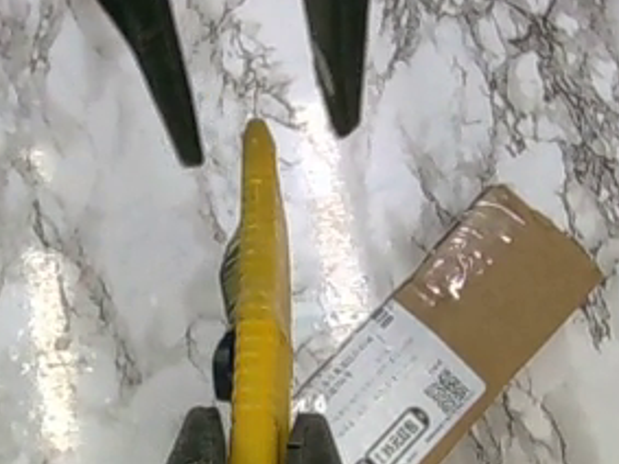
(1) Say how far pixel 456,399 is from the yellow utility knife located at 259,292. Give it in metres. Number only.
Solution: 0.265
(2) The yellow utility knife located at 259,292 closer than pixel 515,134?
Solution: Yes
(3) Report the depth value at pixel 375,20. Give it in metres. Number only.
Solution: 0.548
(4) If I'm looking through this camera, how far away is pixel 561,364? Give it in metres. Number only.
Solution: 0.482
